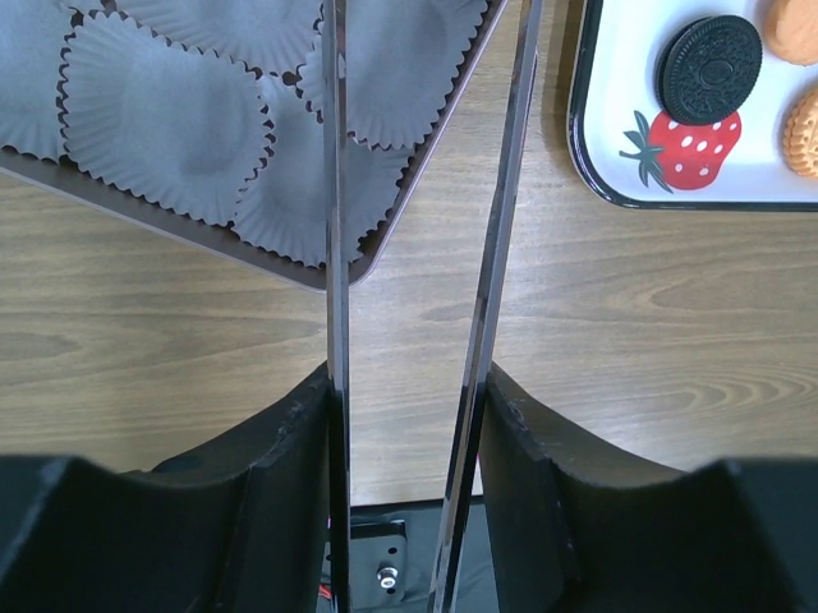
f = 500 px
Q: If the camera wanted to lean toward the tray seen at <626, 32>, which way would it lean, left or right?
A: right
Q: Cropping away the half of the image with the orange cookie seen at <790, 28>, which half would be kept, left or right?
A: left
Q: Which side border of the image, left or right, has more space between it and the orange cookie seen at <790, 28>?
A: left
